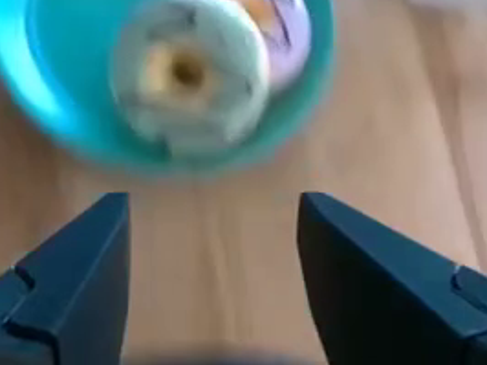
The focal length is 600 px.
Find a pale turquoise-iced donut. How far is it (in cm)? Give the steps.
Pixel: (191, 76)
Edges: (112, 70), (268, 70)
Size in the image = 268 - 112 = 156 px
Real size ~ 8.0 cm
Distance from the camera = focal length * real size / size in the image = 600 * 8.0 / 156 = 30.8 cm
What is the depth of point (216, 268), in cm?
30.9
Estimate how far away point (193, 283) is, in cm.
30.5
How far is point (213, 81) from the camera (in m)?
0.294
